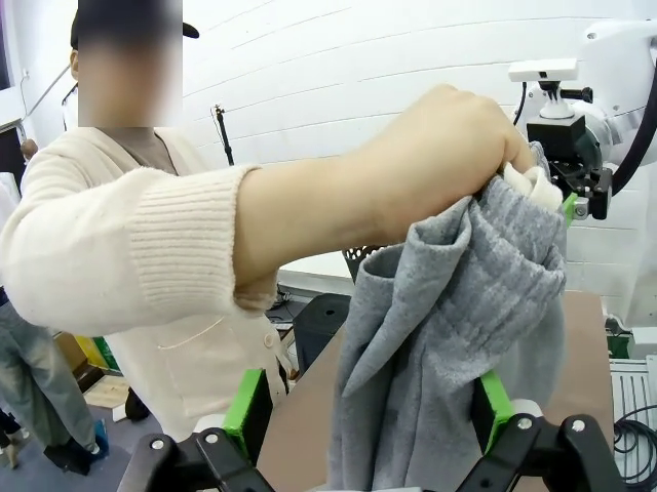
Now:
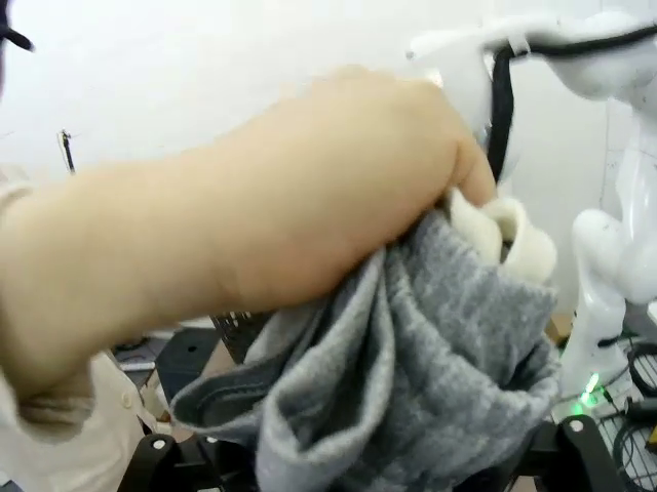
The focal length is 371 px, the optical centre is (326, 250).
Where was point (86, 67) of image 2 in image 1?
[236, 46]
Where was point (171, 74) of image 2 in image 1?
[322, 55]
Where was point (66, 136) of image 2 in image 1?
[219, 111]
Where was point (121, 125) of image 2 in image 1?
[274, 101]
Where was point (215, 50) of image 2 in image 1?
[363, 33]
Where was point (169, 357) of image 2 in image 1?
[307, 317]
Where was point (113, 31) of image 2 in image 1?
[260, 13]
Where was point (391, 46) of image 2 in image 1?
[534, 34]
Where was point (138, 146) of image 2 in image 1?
[290, 121]
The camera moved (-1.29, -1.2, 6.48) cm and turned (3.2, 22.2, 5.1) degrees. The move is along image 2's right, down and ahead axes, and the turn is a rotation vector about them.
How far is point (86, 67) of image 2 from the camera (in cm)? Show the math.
Match in image 1: (236, 46)
Lens distortion: too large to triangulate
Depth by eye: about 160.4 cm
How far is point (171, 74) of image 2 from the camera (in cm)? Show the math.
Match in image 1: (322, 55)
Lens distortion: too large to triangulate
Depth by eye: about 160.5 cm
